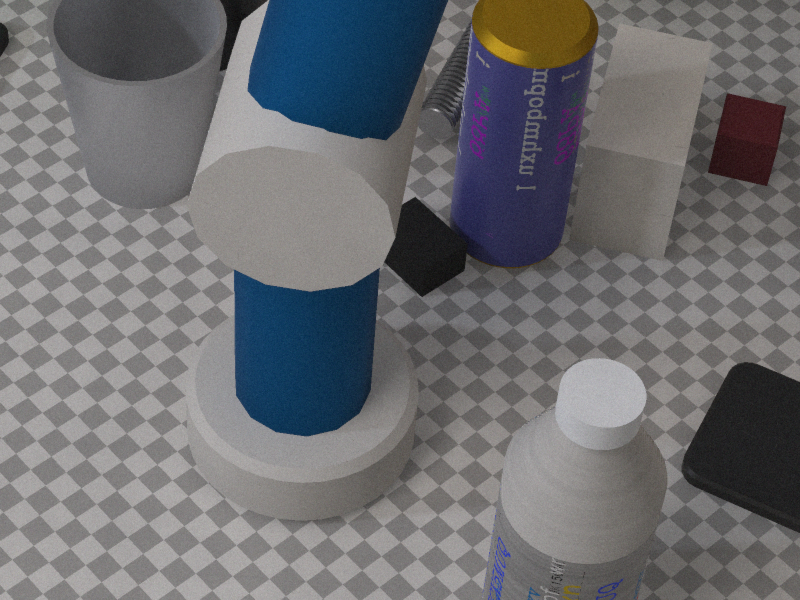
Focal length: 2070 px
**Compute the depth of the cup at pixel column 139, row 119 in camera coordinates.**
90.2 centimeters

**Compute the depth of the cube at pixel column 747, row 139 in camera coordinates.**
97.1 centimeters

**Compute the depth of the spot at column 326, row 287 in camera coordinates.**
74.6 centimeters

